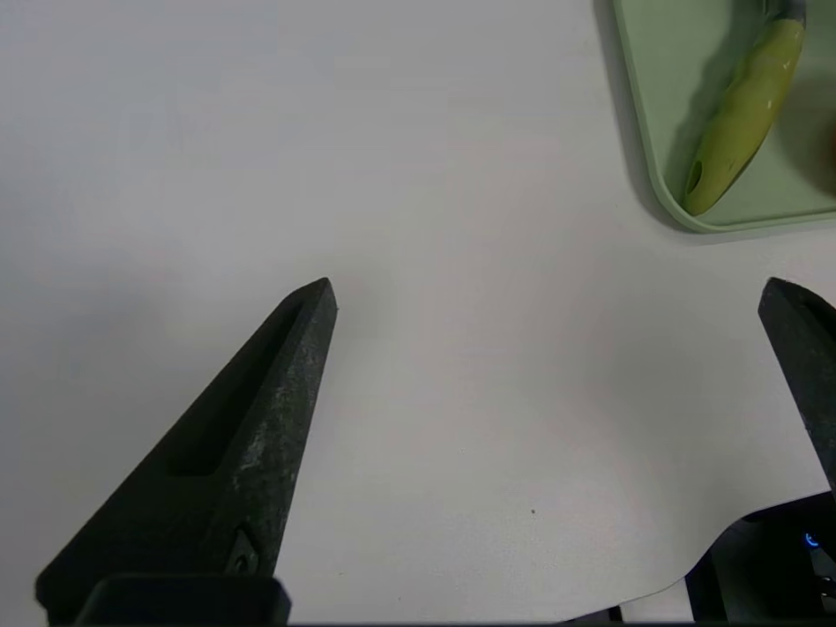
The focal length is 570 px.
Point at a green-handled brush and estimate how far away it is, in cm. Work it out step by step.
Location: (740, 124)
Edges: (724, 95), (773, 119)
Size in the image = √((773 − 724)² + (119 − 95)²) = 55 px
Real size ≈ 2.7 cm
Depth = focal length × real size ÷ size in the image = 570 × 2.7 ÷ 55 = 28.0 cm
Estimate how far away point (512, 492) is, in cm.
26.2
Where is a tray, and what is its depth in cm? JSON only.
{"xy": [685, 38], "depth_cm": 31.4}
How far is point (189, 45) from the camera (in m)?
0.257
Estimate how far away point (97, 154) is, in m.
0.243
